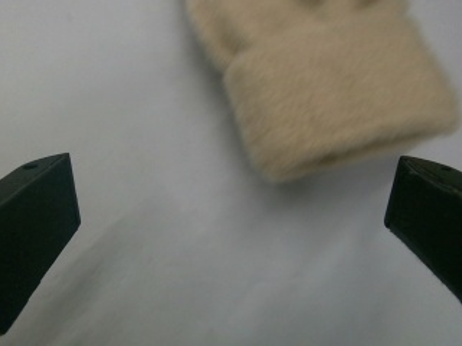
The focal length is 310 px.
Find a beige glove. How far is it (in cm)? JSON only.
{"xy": [338, 87], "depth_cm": 11.6}
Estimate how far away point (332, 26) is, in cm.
12.9
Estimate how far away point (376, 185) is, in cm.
14.5
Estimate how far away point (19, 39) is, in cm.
15.9
